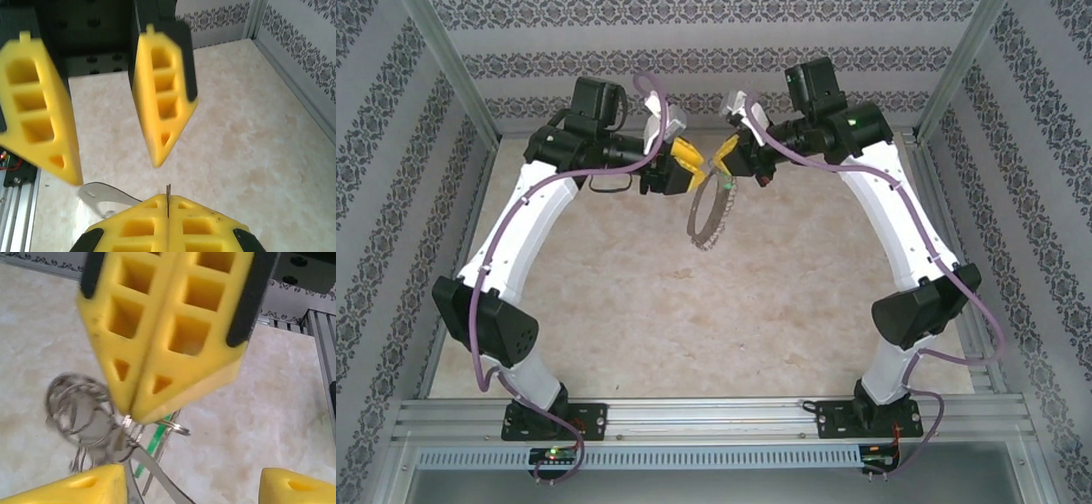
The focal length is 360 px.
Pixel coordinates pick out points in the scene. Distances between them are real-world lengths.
Going straight from pixel (283, 362) to pixel (166, 338) covers 599 millimetres.
In camera coordinates, pixel (262, 279) has a depth of 89 millimetres.
When pixel (314, 453) and pixel (49, 286) are compared by camera distance, the farther is pixel (49, 286).
Pixel (65, 449) is at a depth of 486 millimetres.
